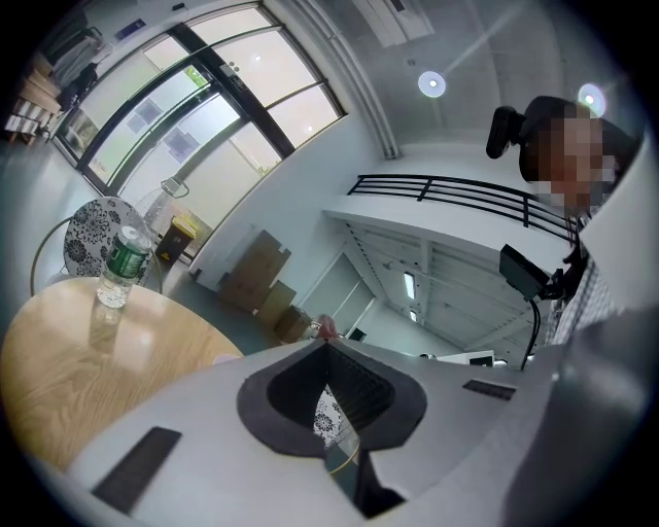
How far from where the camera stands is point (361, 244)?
11.514 feet

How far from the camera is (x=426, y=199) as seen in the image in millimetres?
1976

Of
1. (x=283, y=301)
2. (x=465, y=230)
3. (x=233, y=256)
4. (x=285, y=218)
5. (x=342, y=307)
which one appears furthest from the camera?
(x=342, y=307)

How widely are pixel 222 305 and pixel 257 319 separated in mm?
787

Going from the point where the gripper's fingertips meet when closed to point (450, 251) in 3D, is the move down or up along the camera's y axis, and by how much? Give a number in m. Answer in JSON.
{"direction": "up", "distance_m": 0.224}

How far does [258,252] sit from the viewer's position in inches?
86.79

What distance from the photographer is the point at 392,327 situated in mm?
4788

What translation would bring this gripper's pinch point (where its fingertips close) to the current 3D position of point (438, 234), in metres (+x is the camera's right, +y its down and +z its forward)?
(1.238, -0.384, 1.392)

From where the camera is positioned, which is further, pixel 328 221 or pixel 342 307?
pixel 342 307

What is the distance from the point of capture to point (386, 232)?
2.50 m

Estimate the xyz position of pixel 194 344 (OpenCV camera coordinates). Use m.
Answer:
(-0.353, 0.216, 0.312)

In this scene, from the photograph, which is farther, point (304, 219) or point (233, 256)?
point (304, 219)

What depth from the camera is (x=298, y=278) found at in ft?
10.13

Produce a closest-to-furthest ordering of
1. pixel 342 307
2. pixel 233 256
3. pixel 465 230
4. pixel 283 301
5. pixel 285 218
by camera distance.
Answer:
pixel 465 230
pixel 233 256
pixel 285 218
pixel 283 301
pixel 342 307

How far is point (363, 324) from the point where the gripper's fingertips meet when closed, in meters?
5.59

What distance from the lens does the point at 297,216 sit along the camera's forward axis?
2623mm

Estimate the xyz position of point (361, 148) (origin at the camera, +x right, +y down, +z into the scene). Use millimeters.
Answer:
(782, -2537, 2921)

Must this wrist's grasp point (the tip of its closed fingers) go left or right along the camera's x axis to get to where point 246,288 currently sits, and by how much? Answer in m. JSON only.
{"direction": "left", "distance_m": 1.235}

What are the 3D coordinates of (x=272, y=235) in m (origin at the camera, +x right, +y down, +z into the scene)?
(-0.891, -0.472, 2.467)

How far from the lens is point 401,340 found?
14.676 feet

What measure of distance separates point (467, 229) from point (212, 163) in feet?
11.36

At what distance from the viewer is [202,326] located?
1.312 feet

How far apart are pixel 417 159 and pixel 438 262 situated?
2.30m

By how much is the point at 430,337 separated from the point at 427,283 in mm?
2657

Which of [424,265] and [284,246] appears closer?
[424,265]

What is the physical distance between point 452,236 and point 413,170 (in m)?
1.94

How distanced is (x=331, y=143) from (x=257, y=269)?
2.64m
